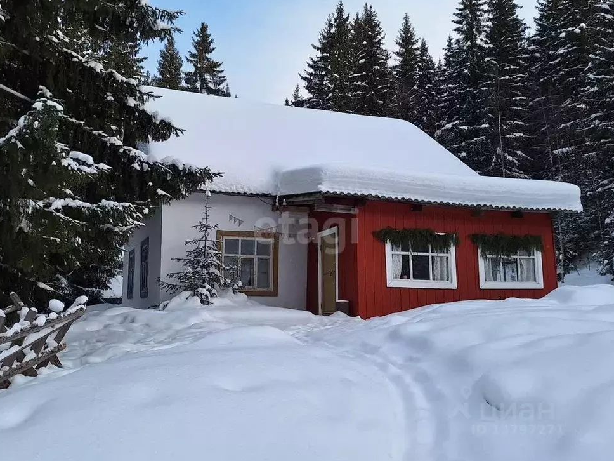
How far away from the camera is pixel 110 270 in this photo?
48.3 ft

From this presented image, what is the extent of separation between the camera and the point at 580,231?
23.4 metres

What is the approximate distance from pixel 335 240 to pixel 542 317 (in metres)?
5.38

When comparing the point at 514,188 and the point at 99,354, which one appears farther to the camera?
the point at 514,188

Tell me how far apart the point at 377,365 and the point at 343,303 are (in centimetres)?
478

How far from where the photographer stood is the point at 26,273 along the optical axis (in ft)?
22.6

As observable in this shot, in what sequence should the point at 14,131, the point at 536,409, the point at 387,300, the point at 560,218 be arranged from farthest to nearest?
1. the point at 560,218
2. the point at 387,300
3. the point at 14,131
4. the point at 536,409

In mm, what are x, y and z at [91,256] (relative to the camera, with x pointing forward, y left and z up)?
(7406, 3180, -380)

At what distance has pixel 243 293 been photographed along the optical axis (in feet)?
33.7

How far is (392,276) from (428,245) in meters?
1.05

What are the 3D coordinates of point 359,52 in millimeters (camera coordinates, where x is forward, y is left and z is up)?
(30811, -3213, 10924)

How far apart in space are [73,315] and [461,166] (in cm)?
1113

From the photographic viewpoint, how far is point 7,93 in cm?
698

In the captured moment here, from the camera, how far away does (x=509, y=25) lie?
2637cm

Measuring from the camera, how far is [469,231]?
34.6ft

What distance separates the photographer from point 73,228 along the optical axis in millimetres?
6199

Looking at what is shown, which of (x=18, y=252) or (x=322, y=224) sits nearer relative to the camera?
(x=18, y=252)

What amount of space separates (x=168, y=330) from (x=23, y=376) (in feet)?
8.51

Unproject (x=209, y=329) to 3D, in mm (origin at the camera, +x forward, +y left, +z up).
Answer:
(6959, 1360, -1378)

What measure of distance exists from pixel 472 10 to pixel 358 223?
22.8m

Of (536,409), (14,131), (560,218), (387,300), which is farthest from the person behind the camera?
(560,218)

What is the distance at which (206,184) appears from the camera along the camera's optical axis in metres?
9.83

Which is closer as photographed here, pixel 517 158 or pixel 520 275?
pixel 520 275
